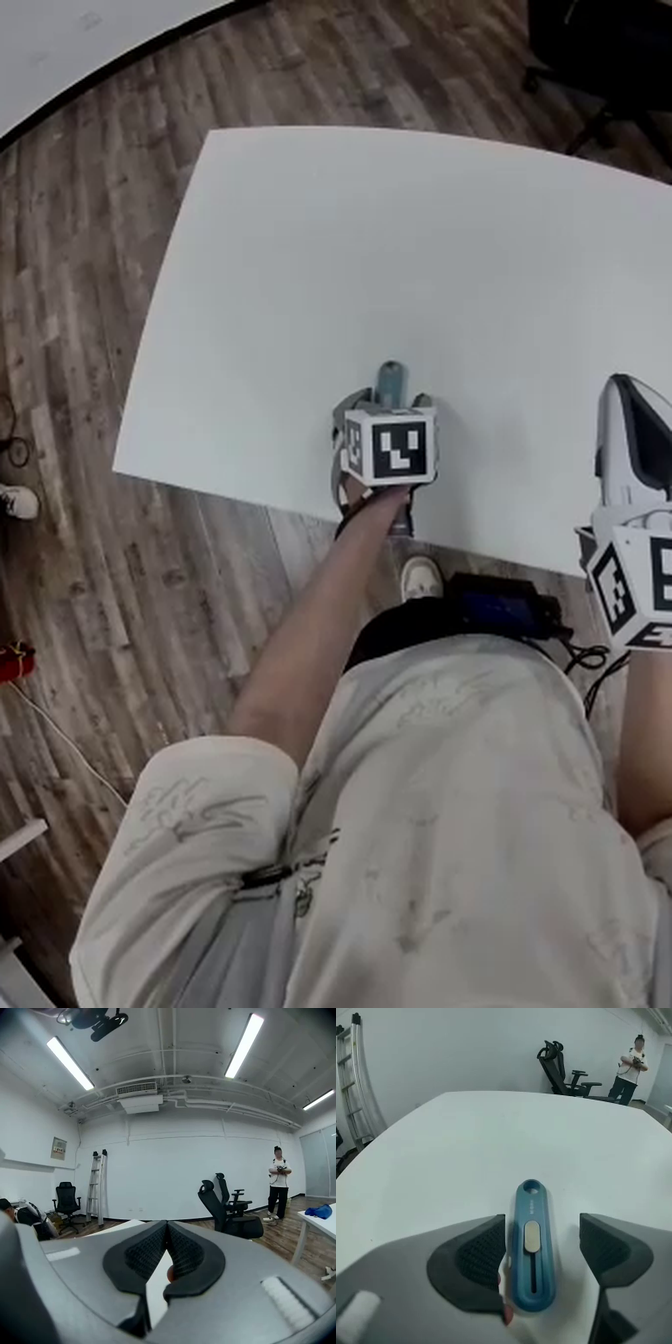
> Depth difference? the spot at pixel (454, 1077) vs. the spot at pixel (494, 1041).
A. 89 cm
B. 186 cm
A. 89 cm
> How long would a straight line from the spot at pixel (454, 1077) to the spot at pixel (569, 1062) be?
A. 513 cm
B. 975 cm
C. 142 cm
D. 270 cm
A. 513 cm
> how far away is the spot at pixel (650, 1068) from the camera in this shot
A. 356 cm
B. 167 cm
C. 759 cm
A. 356 cm
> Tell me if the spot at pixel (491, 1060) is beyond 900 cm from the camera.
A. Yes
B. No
B. No
